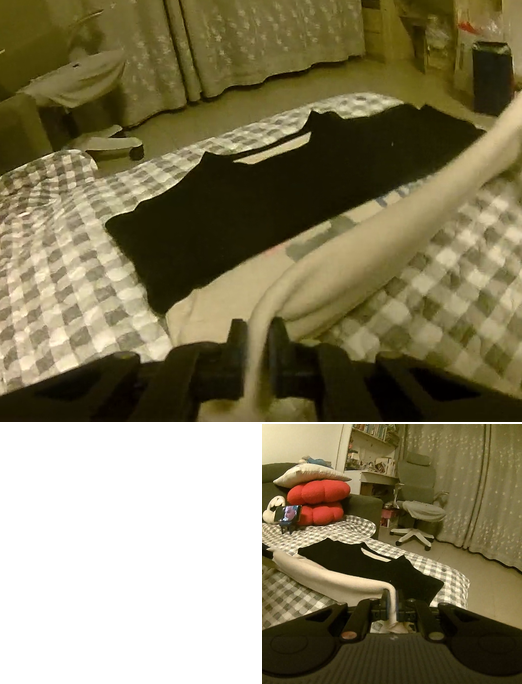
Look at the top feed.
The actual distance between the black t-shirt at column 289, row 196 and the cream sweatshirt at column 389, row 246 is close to 17.2 cm.
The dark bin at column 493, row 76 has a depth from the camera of 126.7 cm.
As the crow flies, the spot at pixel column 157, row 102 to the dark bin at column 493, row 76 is 157.4 cm.
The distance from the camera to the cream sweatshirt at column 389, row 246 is 17.4 cm.
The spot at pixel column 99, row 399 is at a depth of 6.7 cm.
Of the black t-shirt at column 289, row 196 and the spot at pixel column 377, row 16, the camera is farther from the spot at pixel column 377, row 16.
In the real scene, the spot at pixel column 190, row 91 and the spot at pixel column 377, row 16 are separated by 124.5 cm, point to point.
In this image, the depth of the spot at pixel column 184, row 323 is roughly 24.3 cm.
